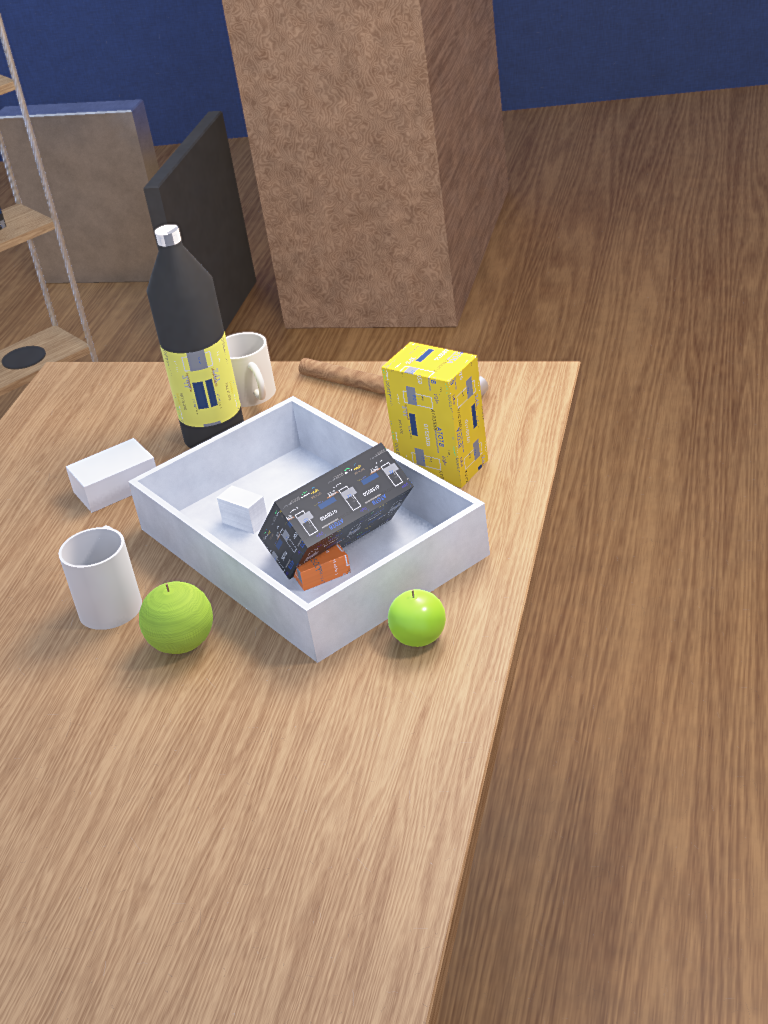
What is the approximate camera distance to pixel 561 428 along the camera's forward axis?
1915mm

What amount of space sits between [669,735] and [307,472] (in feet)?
3.161

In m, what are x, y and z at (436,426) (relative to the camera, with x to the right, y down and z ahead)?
(0.065, -0.107, 1.796)

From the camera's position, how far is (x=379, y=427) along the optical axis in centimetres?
197.7

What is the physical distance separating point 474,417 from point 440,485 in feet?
0.469

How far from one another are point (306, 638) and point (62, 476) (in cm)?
56.5

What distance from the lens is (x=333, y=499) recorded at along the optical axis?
1.671 m

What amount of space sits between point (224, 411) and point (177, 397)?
0.066 meters

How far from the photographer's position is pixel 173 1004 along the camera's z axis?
4.105 ft

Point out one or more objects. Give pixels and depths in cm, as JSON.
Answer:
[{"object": "block", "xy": [242, 509], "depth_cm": 179.1}]

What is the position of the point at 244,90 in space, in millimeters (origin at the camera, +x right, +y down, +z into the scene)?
(-345, -1042, 3559)

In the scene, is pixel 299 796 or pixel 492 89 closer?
pixel 299 796

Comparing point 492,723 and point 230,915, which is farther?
point 492,723

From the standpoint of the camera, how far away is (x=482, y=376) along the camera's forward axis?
205.3 centimetres

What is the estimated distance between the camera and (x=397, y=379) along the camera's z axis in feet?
5.867

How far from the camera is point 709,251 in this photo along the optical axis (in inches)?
157.09

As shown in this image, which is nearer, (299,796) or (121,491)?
(299,796)

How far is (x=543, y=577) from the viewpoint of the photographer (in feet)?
9.573
